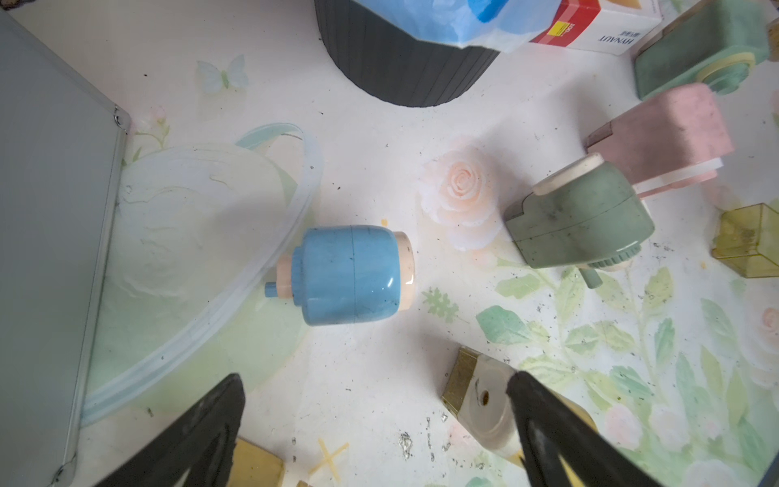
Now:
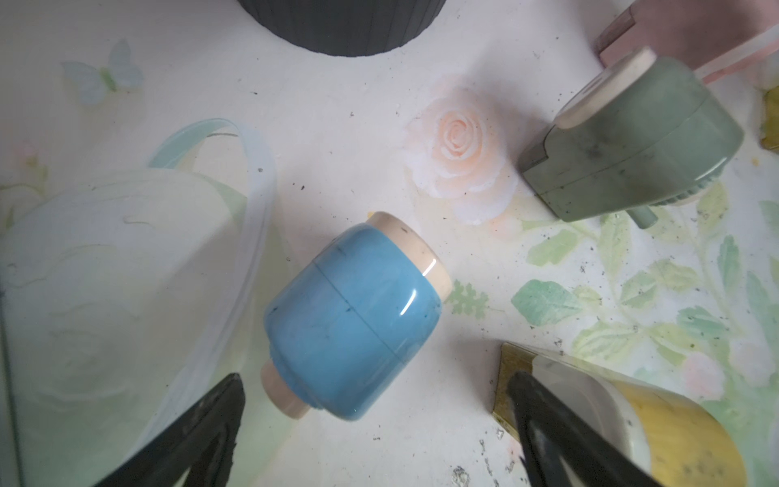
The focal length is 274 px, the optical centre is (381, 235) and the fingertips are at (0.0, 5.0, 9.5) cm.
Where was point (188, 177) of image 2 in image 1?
[260, 159]
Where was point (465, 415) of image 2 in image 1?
[420, 394]
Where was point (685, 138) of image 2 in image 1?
[610, 221]
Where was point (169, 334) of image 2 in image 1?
[219, 265]
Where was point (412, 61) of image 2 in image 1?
[440, 119]
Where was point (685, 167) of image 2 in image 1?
[608, 240]
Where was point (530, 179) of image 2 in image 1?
[510, 227]
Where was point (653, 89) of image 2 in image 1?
[594, 182]
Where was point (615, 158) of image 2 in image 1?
[565, 224]
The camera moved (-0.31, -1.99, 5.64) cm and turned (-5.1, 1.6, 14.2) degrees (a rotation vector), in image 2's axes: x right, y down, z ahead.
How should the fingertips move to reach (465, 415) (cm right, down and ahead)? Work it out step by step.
Match in image 1: (420, 394)
Lens distortion: small
Without the rotation = (420, 394) rotated by (5.1, -1.6, -14.2) degrees = (444, 350)
Parallax in y = 350 - 415 = -65 px
Pixels from centre = 350 - 235 = 115 px
Depth = (focal length · move down - pixels from centre · move ahead) / parallax = (274 · (-1.99) - 115 · 5.64) / (-65) = (-545.26 - 648.6) / (-65) = -1193.86 / (-65) = 18.4 cm
Right of the camera ≈ 5.6 cm
Down from the camera ≈ 11.4 cm
Offset = (right, down, depth) - fingertips = (5.6, 11.4, 18.4) - (0.0, 5.0, 9.5) = (5.6, 6.4, 8.9) cm
Would closing now pinch that exact spot? no
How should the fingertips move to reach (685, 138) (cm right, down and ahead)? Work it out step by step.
Match in image 1: (610, 221)
Lens distortion: small
Without the rotation = (610, 221) rotated by (5.1, -1.6, -14.2) degrees = (588, 142)
Parallax in x = 588 - 685 = -97 px
Pixels from centre = 588 - 381 = 207 px
Depth = (focal length · move right - pixels from centre · move ahead) / parallax = (274 · (-0.31) - 207 · 5.64) / (-97) = (-84.94 - 1167.48) / (-97) = -1252.42 / (-97) = 12.9 cm
Right of the camera ≈ 14.4 cm
Down from the camera ≈ -4.3 cm
Offset = (right, down, depth) - fingertips = (14.4, -4.3, 12.9) - (0.0, 5.0, 9.5) = (14.4, -9.3, 3.4) cm
Would closing now pinch that exact spot? no
